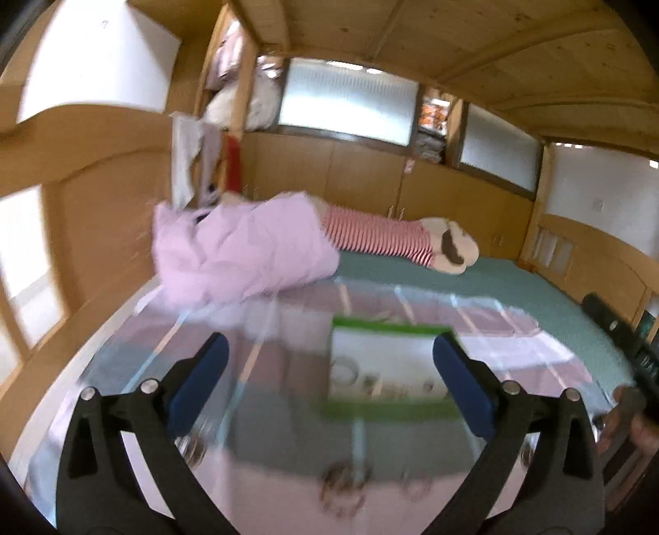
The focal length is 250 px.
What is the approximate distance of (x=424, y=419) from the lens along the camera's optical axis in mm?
340

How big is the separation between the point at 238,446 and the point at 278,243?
0.523m

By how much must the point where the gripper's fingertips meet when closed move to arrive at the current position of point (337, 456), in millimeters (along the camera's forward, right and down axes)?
(150, 12, 242)

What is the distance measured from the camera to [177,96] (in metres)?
1.773

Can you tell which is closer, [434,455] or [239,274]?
[434,455]

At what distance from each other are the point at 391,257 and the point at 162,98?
256.0 centimetres

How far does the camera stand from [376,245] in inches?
42.68

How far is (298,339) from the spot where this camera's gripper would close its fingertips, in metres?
0.414

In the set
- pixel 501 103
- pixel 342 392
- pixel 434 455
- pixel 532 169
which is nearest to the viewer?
pixel 434 455

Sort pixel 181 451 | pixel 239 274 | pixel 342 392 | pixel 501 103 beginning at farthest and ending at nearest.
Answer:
pixel 501 103
pixel 239 274
pixel 342 392
pixel 181 451

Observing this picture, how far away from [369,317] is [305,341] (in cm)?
20.2

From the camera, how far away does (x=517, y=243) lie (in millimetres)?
1408

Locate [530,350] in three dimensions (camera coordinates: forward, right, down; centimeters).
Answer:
(54.3, 59.8, 26.4)

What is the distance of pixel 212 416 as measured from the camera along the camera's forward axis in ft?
0.981

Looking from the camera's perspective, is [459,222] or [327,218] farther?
[459,222]

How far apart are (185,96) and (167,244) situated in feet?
7.412

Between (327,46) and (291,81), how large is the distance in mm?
283

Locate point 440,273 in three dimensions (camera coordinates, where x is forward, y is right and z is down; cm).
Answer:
(102.1, 48.0, 5.2)

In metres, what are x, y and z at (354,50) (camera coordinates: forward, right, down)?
(0.878, 0.118, -0.995)

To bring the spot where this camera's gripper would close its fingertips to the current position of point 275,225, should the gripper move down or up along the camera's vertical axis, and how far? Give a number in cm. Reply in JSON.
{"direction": "up", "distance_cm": 14.1}

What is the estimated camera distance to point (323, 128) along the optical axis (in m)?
1.188

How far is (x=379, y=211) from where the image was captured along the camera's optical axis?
1295 millimetres

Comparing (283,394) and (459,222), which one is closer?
(283,394)

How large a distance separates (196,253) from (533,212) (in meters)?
1.922

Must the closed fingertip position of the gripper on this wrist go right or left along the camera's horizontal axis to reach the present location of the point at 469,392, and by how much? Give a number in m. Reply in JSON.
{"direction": "right", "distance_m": 0.051}

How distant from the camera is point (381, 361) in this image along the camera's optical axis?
0.483 metres

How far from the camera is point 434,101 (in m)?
1.330
